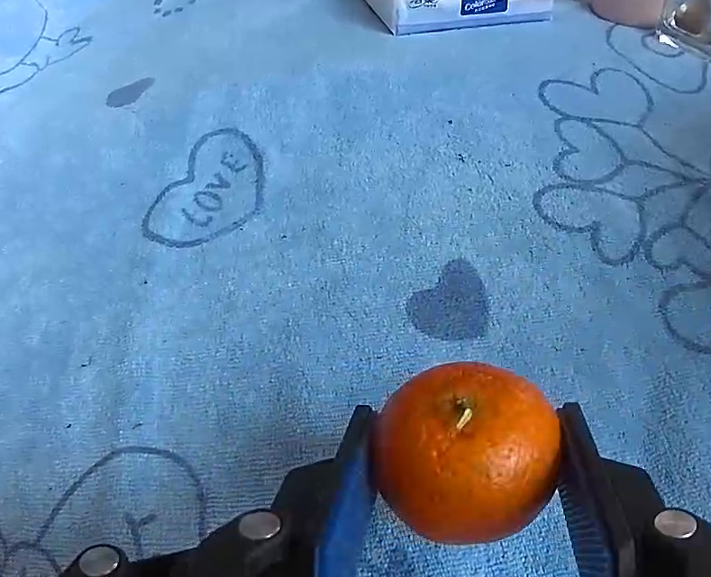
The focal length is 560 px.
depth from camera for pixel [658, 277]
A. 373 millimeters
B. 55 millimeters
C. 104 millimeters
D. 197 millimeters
D
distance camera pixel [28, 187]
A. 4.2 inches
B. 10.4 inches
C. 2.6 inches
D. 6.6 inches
B
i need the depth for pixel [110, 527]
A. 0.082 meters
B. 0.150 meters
B
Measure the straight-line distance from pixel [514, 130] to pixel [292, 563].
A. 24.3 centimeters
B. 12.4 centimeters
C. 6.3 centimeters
A
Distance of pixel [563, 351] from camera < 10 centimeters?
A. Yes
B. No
B
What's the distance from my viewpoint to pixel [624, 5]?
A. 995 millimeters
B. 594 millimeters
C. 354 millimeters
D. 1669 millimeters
C
